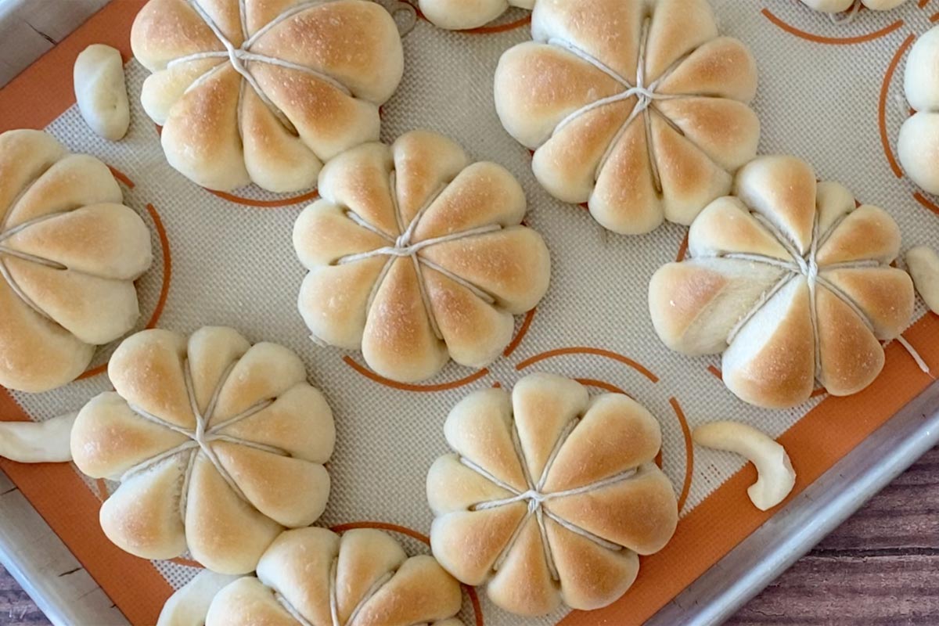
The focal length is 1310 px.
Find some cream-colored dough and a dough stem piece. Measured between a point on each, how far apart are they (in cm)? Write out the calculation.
Cream-colored dough: at (786, 287), depth ≈ 45.1 cm
Dough stem piece: at (755, 453), depth ≈ 46.8 cm
Difference across the image ≈ 5.9 cm
Depth difference = 46.8 − 45.1 = 1.7 cm
Distance = √(difference across the image² + depth difference²) = √(5.9² + 1.7²) = 6.1 cm
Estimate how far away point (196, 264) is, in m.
0.48
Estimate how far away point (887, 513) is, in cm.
48.9
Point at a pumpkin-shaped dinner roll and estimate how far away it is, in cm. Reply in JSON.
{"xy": [206, 447], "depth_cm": 44.6}
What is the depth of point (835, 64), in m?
0.49
